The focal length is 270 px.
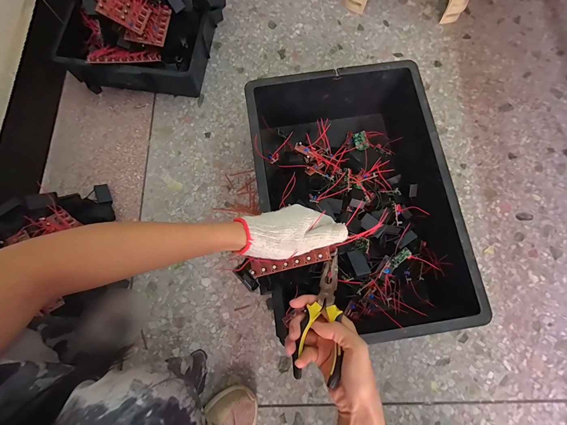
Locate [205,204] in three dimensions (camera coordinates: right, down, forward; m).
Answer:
(-0.193, -0.021, 0.660)

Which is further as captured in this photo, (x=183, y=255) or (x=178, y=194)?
(x=178, y=194)

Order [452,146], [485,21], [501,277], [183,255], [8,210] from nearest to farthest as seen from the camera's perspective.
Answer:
[183,255] → [8,210] → [501,277] → [452,146] → [485,21]

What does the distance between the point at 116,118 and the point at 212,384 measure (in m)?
0.697

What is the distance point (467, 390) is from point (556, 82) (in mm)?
861

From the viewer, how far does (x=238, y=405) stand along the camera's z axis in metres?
0.520

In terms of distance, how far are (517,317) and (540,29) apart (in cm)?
84.5

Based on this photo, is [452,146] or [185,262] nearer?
[185,262]

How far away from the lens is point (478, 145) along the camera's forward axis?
70.8cm

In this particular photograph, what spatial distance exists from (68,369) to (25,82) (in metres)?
0.694

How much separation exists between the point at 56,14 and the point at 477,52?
45.53 inches

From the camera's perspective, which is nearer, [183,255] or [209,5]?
[183,255]

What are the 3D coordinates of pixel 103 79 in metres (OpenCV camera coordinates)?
(-0.458, -0.339, 0.680)

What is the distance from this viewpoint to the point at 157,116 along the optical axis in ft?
2.346

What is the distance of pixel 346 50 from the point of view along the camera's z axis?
77.9cm

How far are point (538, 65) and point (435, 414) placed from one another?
974 millimetres

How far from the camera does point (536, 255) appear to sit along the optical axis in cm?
63.8

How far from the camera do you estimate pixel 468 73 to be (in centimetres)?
76.1

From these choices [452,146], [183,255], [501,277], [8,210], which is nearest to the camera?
[183,255]

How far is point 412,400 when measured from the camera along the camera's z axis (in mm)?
562

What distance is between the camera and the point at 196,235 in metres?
0.299

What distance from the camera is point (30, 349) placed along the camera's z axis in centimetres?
26.7

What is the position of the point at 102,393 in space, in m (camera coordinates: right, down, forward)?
(-0.147, 0.147, 0.217)
